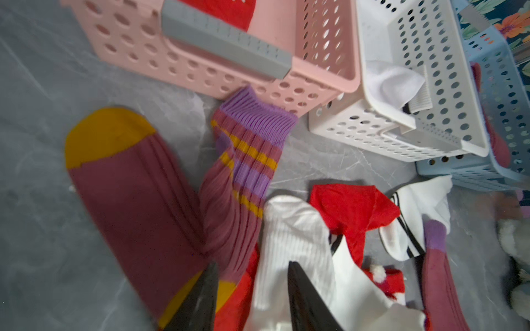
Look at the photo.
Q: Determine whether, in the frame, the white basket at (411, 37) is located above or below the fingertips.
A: Above
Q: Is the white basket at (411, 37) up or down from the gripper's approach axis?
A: Up
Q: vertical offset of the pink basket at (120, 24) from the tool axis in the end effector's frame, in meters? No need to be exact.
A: Up 0.11 m
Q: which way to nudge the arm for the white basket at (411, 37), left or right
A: Right
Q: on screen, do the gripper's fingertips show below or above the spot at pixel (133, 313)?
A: Above
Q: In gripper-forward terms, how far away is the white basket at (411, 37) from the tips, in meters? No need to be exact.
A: 0.32 m
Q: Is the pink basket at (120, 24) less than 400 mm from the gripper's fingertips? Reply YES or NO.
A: YES
